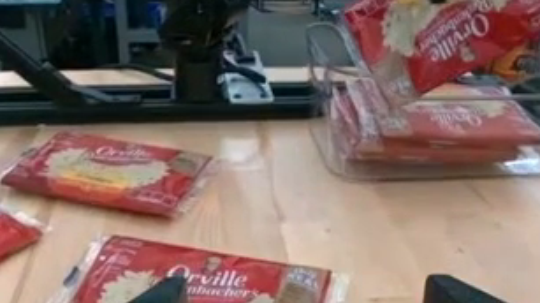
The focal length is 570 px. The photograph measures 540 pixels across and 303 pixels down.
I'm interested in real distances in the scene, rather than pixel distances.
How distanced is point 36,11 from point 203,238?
2385 millimetres

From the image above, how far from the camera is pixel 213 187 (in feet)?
1.665

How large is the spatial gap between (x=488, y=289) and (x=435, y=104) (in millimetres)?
210

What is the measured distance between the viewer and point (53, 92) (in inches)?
23.83

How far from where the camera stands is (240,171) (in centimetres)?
53.4

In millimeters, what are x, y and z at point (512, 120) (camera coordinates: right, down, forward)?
(226, -28, 542)

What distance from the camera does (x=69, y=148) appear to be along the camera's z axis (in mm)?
533

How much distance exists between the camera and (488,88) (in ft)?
1.922

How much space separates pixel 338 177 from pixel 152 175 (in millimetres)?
172

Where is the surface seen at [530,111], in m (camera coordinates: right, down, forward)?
(0.242, -0.036, 0.542)

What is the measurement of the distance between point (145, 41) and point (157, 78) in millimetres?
2282

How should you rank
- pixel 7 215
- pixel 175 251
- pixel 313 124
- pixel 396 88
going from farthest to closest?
pixel 313 124, pixel 396 88, pixel 7 215, pixel 175 251

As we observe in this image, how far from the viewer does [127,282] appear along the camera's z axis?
362mm

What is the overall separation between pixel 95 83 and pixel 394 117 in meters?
0.377

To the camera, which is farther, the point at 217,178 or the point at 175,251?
the point at 217,178

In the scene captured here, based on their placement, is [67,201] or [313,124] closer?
[67,201]

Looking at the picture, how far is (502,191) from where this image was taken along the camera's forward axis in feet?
1.710

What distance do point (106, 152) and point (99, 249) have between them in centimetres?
14.3

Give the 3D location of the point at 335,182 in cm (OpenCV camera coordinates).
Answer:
(5.9, 2.9, 52.3)

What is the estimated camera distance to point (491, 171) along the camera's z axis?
54.3cm

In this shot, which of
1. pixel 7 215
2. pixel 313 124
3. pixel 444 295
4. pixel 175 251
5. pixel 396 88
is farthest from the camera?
pixel 313 124

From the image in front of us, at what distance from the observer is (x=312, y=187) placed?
515mm

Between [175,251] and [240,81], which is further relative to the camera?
[240,81]
